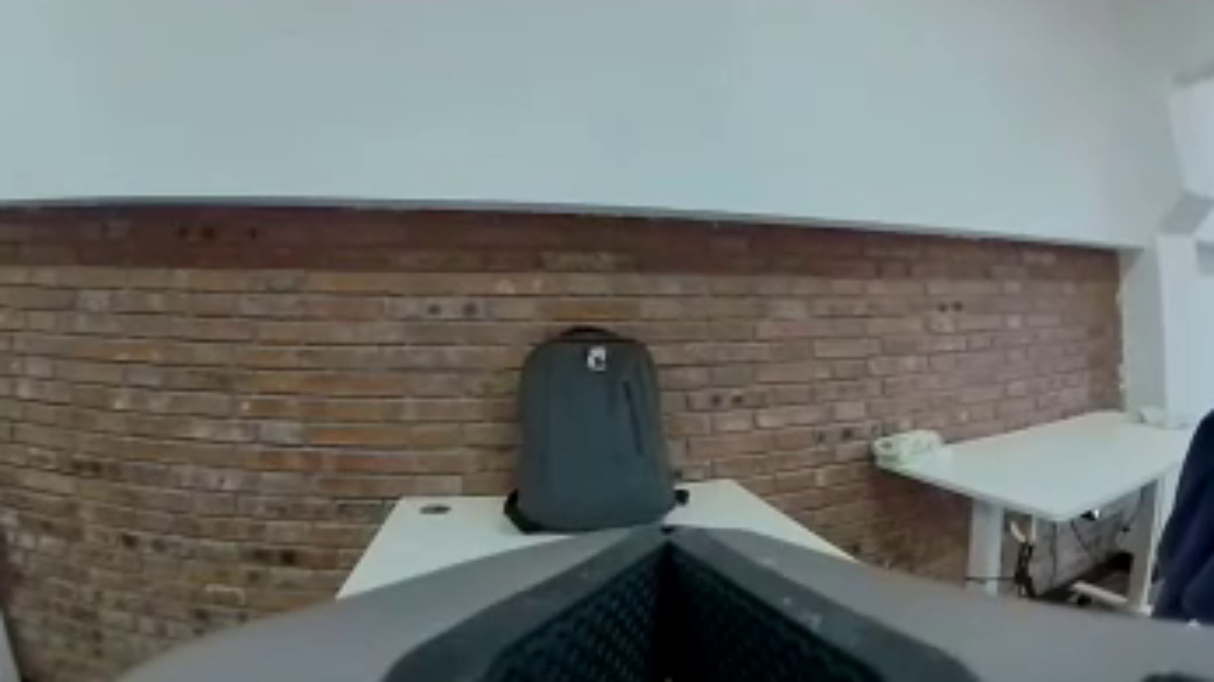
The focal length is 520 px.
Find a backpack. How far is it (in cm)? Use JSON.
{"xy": [593, 449], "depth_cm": 95.6}
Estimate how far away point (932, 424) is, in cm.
144.4
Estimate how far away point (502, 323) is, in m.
1.188
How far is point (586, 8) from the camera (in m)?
1.159
